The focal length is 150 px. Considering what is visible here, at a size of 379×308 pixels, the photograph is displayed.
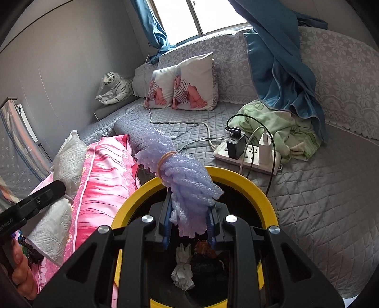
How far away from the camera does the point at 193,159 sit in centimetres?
11.7

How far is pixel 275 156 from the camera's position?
312 mm

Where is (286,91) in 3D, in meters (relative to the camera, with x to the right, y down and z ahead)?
(0.374, -0.239, 0.433)

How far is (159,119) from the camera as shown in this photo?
901 mm

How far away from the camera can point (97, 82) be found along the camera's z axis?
176.7cm

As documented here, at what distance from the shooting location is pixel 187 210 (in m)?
0.095

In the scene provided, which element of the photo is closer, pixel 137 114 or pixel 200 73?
pixel 200 73

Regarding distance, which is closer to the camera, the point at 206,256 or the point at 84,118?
the point at 206,256

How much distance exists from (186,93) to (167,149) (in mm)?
843

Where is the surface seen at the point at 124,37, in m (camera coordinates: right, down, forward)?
(-1.111, -2.008, 1.704)

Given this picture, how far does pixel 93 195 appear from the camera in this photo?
280 mm

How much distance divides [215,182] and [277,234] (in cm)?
20.6

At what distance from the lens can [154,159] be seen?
126 mm

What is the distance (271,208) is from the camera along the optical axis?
171 mm

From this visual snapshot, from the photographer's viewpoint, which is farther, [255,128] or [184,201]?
[255,128]

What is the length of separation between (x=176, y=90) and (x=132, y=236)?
40.50 inches

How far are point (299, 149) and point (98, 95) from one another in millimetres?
2267
